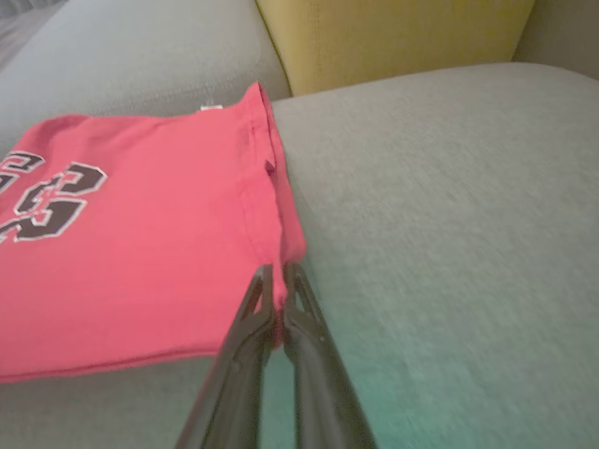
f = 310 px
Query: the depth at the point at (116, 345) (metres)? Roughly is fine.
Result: 0.14
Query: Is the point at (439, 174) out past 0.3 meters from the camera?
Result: no
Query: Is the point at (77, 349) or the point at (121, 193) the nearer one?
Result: point at (77, 349)
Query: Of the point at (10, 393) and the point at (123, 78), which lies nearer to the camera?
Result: point at (10, 393)
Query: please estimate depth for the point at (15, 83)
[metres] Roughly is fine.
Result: 0.50
